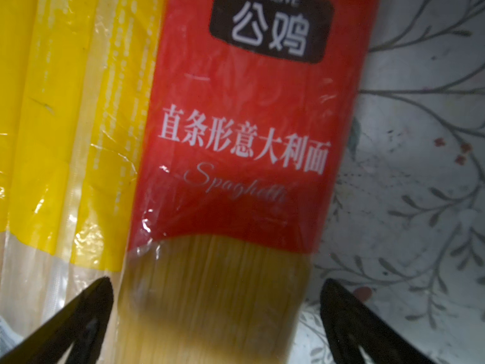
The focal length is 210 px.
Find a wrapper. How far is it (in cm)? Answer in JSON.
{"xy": [262, 53], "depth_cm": 7.1}
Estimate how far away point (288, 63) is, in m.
0.071
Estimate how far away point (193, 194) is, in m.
0.078
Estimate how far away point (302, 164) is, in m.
0.076
